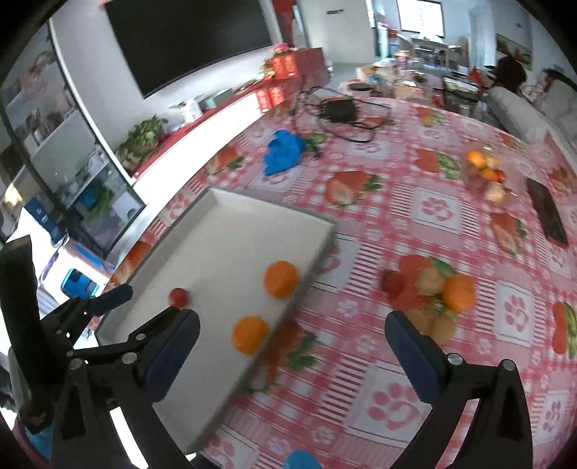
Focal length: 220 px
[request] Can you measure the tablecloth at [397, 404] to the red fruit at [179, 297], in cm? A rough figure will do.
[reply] Approximately 25 centimeters
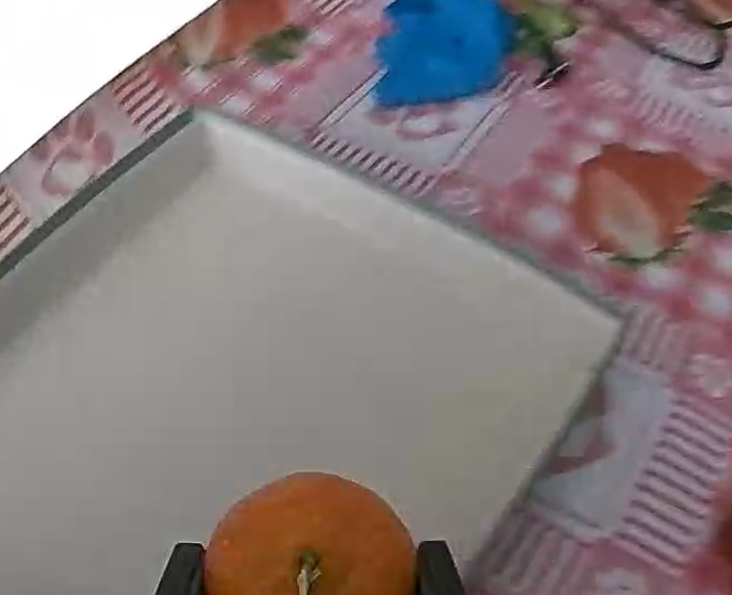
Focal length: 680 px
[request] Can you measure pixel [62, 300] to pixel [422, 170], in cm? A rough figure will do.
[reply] Approximately 17 centimeters
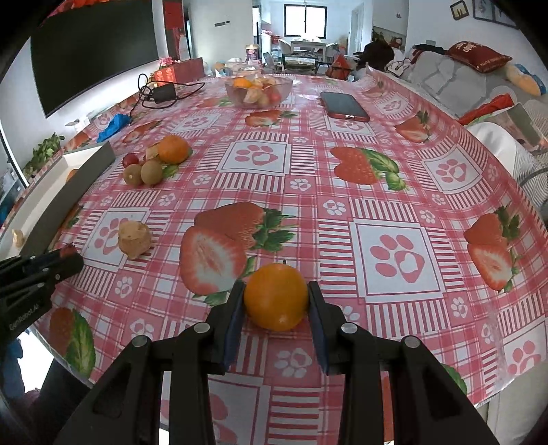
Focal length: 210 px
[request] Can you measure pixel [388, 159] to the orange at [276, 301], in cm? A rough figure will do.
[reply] Approximately 23 centimeters
